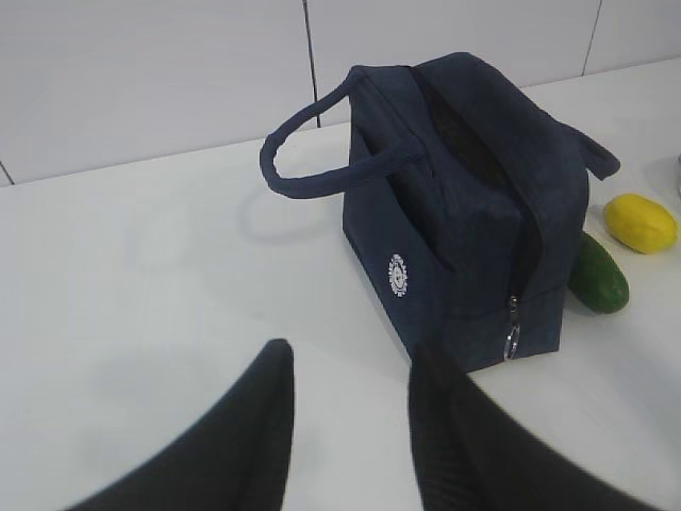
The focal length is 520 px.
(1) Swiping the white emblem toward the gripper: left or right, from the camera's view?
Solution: left
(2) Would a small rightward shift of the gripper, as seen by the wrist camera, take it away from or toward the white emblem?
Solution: toward
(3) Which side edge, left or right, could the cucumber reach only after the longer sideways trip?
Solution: left
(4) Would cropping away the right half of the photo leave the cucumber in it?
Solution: no
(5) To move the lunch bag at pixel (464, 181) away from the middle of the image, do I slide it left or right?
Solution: right
